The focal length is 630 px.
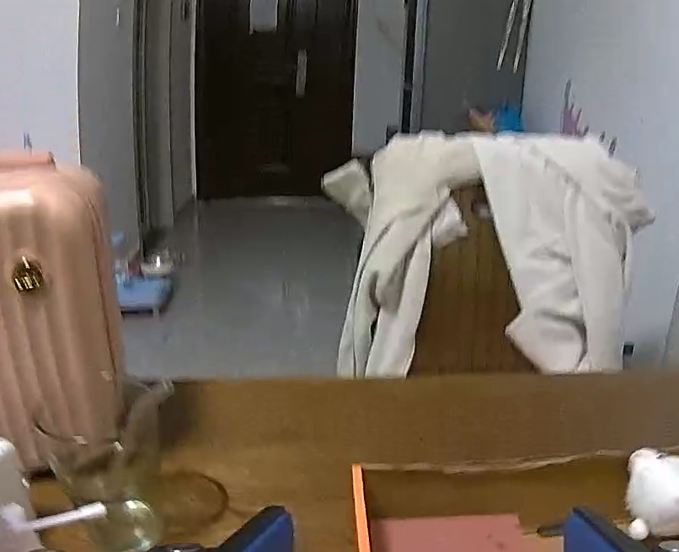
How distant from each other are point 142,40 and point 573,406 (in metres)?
3.527

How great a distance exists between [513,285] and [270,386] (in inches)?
24.76

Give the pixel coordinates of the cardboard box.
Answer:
(368, 542)

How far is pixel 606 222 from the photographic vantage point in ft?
3.509

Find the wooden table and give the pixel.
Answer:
(298, 441)

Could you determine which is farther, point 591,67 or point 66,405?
point 591,67

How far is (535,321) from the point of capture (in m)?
1.097

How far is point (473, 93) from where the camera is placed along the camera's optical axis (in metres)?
2.905

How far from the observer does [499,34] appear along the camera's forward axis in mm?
2791

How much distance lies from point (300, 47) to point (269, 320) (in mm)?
2547

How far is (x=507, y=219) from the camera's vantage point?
3.606 ft

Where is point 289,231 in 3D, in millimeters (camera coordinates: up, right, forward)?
(281, -315, 3937)

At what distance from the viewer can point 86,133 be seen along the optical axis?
8.261ft

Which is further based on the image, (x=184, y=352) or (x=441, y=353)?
(x=184, y=352)

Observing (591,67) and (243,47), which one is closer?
(591,67)

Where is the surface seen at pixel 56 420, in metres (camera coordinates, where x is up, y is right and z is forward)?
(-0.101, -0.218, 0.437)

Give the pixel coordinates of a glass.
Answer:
(109, 474)

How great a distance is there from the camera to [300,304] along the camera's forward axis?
2829mm

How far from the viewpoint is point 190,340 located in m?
2.471

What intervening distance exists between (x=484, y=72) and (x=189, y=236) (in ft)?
6.711
